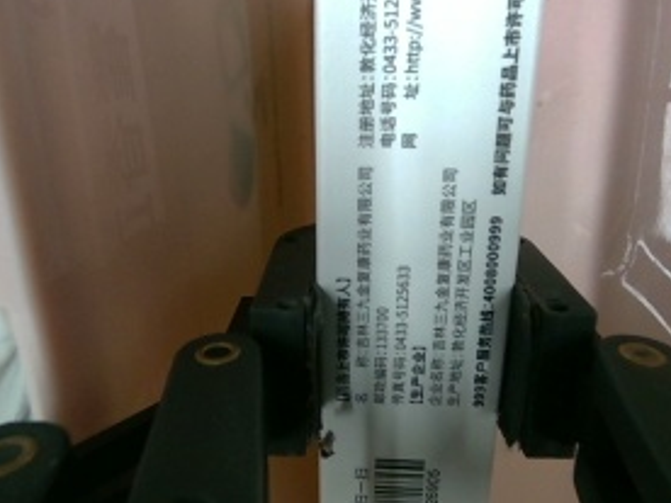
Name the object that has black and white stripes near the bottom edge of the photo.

a medicine box with a barcode

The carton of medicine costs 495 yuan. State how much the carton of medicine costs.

The carton of medicine costs 495 yuan.

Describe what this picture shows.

A black two-jaw gripper holds a white box printed with Chinese text in front of a blurry pinkish-orange background.

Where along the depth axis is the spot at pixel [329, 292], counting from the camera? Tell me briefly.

Around 69mm.

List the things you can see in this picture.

printed white box, black gripper jaws, pinkish-orange surfaces

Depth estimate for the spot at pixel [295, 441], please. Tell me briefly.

Close to 72mm.

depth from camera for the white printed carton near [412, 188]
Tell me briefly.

Approximately 63mm.

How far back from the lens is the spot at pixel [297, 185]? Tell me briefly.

Approximately 168mm.

